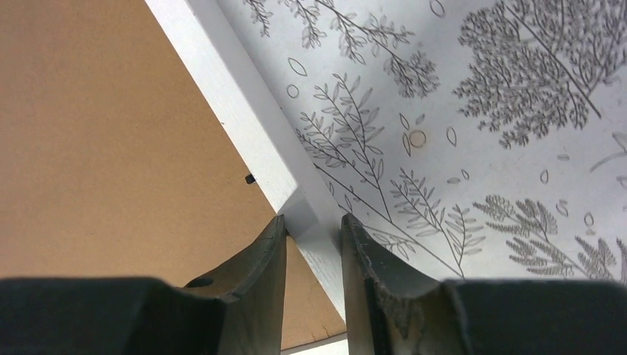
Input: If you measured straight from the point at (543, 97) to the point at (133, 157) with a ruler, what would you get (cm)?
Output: Approximately 19.4 cm
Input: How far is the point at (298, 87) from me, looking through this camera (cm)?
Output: Approximately 15.2 cm
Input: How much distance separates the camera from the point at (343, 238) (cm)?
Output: Approximately 11.8 cm
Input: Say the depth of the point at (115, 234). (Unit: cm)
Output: Approximately 19.7 cm
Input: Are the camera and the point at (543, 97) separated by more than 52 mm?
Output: Yes
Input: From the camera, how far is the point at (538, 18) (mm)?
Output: Approximately 115 mm
